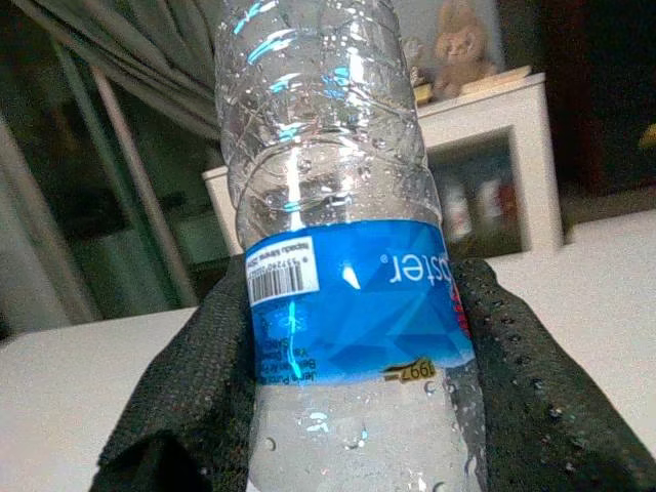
To reach the bottle near <370, 404> in this image, which way should the blue label near <356, 301> go vertically?
Answer:
down
Looking at this image, is the blue label near <356, 301> too wide for a gripper whose fingers open to 0.6 inches?
Answer:
yes
